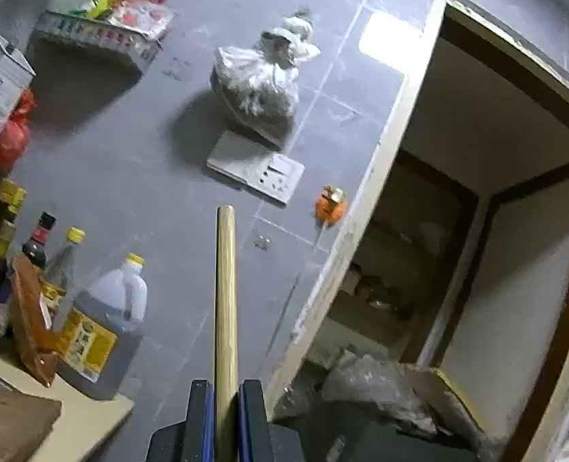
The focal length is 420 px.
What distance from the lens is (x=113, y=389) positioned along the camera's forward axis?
0.65 metres

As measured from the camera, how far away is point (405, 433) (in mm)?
1143

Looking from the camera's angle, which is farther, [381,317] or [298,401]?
[381,317]

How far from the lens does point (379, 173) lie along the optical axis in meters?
0.85

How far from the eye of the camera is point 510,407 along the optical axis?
1.19m

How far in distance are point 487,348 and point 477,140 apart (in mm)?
1006

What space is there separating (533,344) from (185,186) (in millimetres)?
1283

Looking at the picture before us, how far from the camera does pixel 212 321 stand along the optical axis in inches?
29.50

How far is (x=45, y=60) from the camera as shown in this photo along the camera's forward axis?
784 mm

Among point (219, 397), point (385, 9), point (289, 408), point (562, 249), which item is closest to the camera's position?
point (219, 397)

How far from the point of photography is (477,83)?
1.55 metres

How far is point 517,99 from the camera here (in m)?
1.49

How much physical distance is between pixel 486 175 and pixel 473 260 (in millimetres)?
487

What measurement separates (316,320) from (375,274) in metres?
1.44

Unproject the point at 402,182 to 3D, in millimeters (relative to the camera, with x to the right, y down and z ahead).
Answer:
(664, -278, 2261)

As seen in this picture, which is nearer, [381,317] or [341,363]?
[341,363]

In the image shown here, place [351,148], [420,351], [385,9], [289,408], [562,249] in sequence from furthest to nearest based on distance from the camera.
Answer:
[420,351] > [289,408] > [562,249] > [385,9] > [351,148]

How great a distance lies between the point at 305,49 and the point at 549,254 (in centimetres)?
126.0

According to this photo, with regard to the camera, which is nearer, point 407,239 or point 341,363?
point 341,363

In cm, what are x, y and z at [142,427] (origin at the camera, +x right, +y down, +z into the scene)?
(-26.4, 37.4, 69.8)

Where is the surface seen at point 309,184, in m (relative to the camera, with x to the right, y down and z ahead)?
(0.049, -0.092, 0.814)

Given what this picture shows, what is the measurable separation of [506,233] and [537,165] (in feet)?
1.21

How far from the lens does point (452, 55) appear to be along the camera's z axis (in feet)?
4.86
